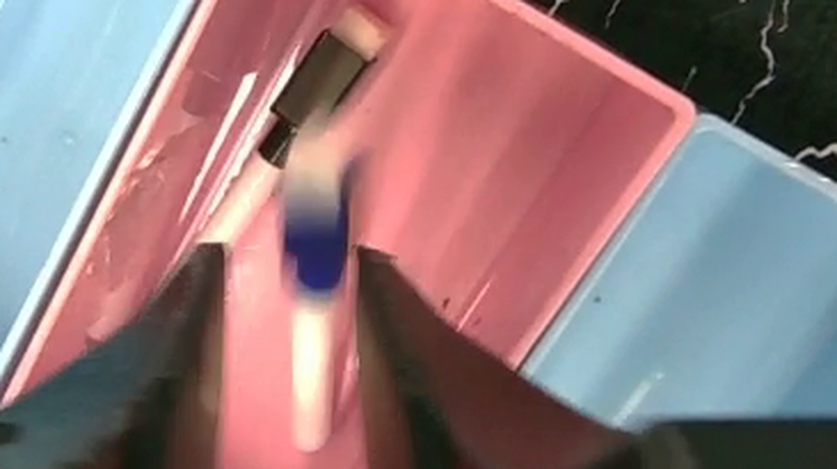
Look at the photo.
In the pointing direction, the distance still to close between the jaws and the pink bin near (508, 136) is 5.3 centimetres.
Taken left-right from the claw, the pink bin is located 5.0 centimetres right.
